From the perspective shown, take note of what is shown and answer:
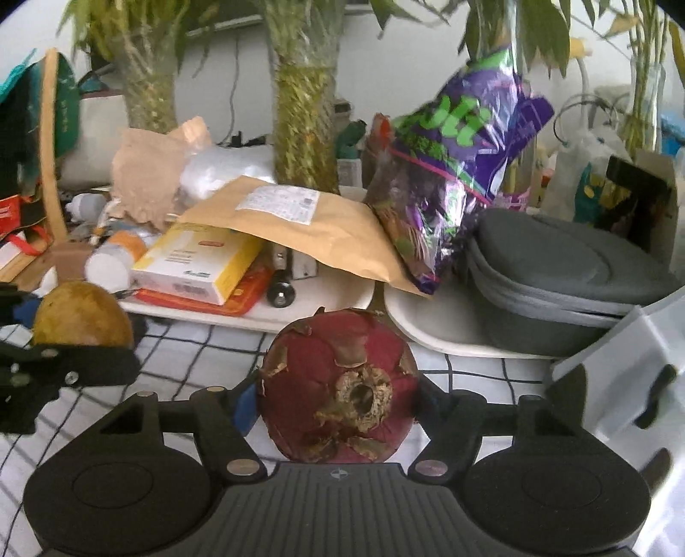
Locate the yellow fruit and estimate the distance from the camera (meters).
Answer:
(81,317), 0.109 meters

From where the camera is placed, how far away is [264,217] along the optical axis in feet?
0.727

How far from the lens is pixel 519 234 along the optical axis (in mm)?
217

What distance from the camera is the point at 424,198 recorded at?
23.8 cm

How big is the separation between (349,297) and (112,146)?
84.7 centimetres

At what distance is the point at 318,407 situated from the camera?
0.326 feet

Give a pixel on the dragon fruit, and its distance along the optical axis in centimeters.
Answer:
(338, 386), 10.0 centimeters

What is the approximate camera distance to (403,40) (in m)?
0.590

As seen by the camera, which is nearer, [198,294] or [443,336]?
[443,336]

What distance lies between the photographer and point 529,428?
67 millimetres

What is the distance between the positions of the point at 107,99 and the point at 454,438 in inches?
40.11

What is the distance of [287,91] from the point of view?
283 millimetres

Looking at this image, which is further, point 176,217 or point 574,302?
point 176,217

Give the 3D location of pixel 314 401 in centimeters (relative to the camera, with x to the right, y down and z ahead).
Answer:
(-0.8, 3.3, 10.0)

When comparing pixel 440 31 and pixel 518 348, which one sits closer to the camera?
pixel 518 348

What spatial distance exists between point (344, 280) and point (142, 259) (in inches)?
8.00

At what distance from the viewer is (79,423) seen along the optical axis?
16.9cm

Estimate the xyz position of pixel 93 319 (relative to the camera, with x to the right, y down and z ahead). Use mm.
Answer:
(-110, 9, 113)

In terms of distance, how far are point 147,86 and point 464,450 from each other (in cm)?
47.7
